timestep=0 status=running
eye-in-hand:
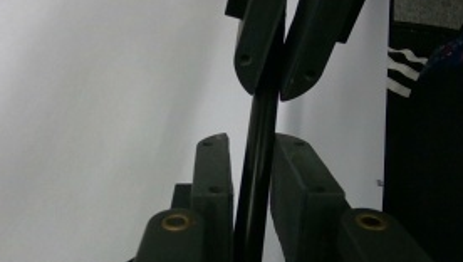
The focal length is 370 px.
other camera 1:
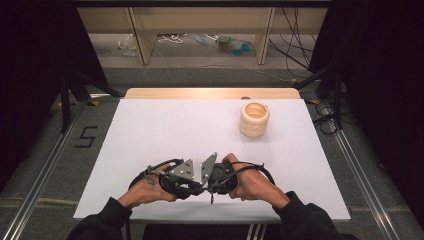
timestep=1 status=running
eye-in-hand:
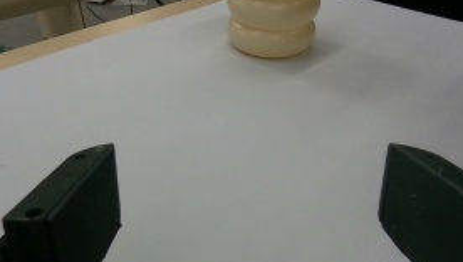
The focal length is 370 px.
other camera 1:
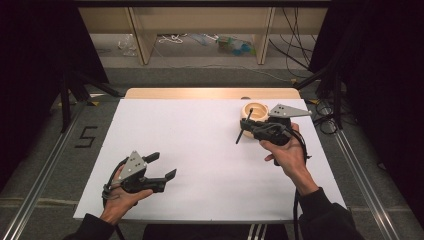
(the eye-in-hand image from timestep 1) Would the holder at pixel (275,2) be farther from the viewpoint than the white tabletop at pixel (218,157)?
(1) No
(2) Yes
2
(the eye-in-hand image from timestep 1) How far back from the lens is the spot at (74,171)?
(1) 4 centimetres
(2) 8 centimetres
2
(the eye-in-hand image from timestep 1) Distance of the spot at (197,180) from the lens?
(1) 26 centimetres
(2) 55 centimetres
1
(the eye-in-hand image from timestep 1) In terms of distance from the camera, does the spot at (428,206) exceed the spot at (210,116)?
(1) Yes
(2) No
2
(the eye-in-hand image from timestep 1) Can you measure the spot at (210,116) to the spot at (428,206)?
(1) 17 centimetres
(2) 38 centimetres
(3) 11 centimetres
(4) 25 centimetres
4
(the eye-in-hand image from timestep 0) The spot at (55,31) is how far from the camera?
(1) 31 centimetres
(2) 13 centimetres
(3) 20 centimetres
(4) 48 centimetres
3
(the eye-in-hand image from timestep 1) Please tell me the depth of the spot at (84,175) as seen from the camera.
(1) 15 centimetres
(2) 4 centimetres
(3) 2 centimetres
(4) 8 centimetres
4
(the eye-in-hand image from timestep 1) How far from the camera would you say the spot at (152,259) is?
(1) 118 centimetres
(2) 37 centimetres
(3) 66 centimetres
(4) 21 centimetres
4
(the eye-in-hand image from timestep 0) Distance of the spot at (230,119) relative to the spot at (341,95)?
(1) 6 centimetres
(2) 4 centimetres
1
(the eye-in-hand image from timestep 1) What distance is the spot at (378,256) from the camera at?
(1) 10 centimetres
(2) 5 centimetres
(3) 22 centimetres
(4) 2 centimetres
3
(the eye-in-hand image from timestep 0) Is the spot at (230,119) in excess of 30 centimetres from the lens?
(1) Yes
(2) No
2
